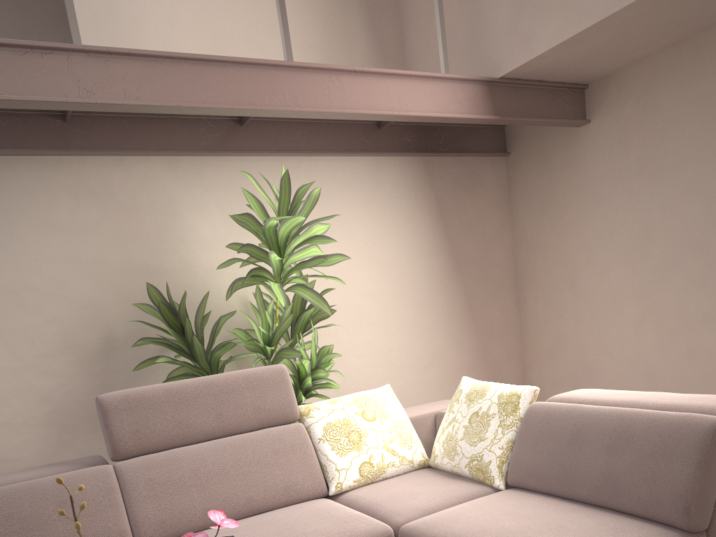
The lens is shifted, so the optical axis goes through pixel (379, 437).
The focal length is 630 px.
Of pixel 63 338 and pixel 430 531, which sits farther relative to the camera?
pixel 63 338

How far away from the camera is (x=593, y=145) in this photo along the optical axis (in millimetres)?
3742

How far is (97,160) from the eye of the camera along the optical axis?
310 centimetres

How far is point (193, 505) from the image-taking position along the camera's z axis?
241cm

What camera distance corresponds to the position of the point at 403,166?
396cm

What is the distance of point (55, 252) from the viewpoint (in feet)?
10.0

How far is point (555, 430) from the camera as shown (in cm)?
231

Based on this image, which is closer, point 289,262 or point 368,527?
point 368,527

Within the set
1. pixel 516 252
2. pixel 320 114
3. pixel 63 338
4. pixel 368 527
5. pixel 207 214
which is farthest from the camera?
pixel 516 252

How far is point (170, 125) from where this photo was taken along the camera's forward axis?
3.24 meters

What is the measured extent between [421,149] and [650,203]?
1.43 metres

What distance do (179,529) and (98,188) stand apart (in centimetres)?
185

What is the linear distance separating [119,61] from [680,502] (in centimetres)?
259

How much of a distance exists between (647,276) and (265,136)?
2.29 meters

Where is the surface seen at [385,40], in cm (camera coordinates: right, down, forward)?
(4, -245, 391)

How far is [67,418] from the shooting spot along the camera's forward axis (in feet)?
10.4

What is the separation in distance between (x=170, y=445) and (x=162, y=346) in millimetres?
723

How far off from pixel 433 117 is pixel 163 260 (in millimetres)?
1563

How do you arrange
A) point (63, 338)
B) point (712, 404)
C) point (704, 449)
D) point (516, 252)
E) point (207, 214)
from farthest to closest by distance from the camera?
1. point (516, 252)
2. point (207, 214)
3. point (63, 338)
4. point (712, 404)
5. point (704, 449)

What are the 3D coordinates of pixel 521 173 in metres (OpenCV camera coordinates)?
(0.96, -1.78, 4.27)

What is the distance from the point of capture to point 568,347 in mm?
4247

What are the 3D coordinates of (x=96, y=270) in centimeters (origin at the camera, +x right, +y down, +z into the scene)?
(-141, -83, 315)

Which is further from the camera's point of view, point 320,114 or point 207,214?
point 207,214
